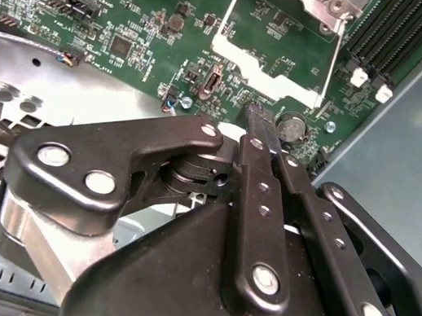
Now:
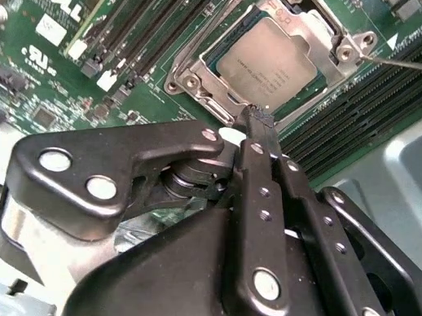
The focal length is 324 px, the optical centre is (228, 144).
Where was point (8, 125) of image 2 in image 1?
[87, 64]
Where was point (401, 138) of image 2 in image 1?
out of view
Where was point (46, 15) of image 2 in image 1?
out of view
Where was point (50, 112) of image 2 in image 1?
[126, 38]
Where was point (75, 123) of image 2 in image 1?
[151, 45]
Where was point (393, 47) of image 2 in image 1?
out of view
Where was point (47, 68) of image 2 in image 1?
out of view
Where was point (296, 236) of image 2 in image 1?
on the gripper
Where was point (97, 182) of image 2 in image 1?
on the gripper
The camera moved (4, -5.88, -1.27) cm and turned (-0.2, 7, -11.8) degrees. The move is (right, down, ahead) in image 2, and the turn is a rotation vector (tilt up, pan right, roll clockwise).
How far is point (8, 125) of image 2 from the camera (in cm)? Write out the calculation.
Match in image 1: (87, 64)
Lens distortion: small
With the camera's turn undone = (87, 64) rotated by (0.2, -7, 11.8) degrees = (58, 25)
Shift in y = 25 − 125 = -100 px
Pixels from centre = 25 − 144 = -119 px
Depth = (focal length × move down − pixels from centre × move ahead) ÷ shift = (324 × (-5.88) − (-119) × (-1.27)) ÷ (-100) = (-1905.12 − 151.13) ÷ (-100) = -2056.25 ÷ (-100) = 20.6 cm
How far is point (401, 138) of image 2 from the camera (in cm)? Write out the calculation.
Match in image 1: out of view, so can't triangulate
Depth ≈ 20.0 cm
